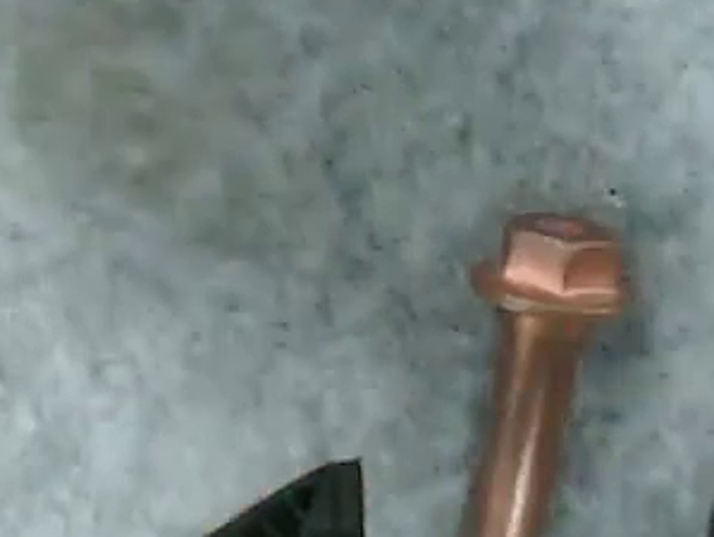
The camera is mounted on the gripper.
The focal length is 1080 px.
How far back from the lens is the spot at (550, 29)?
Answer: around 14 centimeters
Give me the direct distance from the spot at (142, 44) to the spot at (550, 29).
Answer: around 6 centimeters
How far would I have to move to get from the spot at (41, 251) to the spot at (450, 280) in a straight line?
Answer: around 6 centimeters
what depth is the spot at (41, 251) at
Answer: around 16 centimeters
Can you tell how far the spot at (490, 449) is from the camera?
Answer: around 14 centimeters
